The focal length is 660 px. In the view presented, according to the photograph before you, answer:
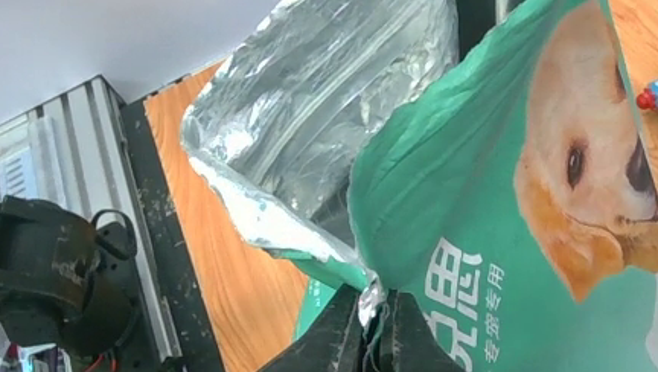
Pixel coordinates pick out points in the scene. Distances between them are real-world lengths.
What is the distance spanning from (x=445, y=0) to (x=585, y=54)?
5.9 centimetres

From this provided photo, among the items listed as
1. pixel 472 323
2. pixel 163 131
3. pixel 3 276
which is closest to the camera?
pixel 472 323

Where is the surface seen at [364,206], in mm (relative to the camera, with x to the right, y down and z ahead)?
(8, 4, 139)

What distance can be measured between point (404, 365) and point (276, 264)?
46.5 centimetres

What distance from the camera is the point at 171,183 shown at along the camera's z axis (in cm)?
64.5

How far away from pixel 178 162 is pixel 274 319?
8.19 inches

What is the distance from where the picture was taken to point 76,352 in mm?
535

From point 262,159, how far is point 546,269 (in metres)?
0.09

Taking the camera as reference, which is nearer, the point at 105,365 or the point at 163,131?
the point at 105,365

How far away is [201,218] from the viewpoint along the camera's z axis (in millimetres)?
609

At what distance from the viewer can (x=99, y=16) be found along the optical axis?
2.328 ft

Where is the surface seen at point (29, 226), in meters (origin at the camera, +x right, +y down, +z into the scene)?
(-0.199, 0.028, 0.463)

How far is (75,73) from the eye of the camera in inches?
29.54

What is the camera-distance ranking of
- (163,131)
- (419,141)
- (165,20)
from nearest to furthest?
1. (419,141)
2. (163,131)
3. (165,20)

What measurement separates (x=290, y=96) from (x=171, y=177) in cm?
51.2

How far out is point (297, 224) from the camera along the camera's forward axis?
0.13 meters

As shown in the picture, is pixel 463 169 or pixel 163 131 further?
pixel 163 131

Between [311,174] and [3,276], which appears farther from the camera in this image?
[3,276]

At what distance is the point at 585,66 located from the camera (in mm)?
192

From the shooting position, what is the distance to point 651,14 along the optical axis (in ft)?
1.87

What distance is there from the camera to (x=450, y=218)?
0.16 m

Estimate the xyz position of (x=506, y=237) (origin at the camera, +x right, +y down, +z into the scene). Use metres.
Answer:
(0.049, 0.014, 0.174)

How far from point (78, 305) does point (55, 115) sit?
1.122 feet
